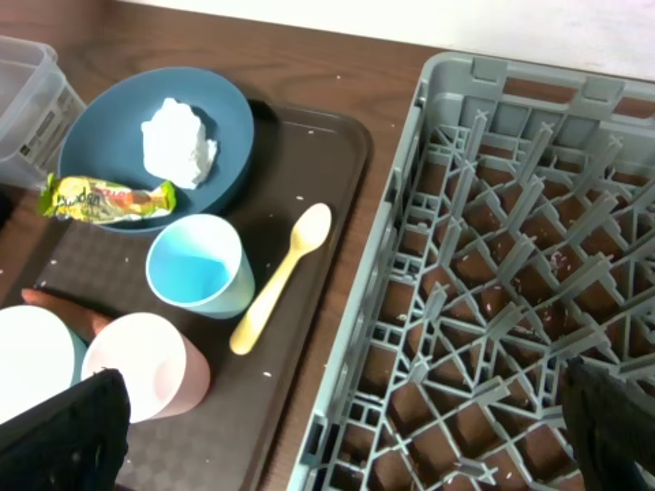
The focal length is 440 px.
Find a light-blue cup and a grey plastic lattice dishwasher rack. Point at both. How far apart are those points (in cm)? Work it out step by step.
Light-blue cup: pixel (199, 273), depth ≈ 39.2 cm
Grey plastic lattice dishwasher rack: pixel (573, 237), depth ≈ 39.2 cm
Gap in the image plane ≈ 33.3 cm
Depth gap = 39.2 - 39.2 = 0.0 cm
Distance = √(gap in the image plane² + depth gap²) = √(33.3² + 0.0²) = 33.3 cm
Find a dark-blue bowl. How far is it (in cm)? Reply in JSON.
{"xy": [103, 147], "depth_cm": 48.1}
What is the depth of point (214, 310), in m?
0.363
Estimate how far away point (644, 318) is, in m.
0.364
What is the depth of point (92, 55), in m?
0.578
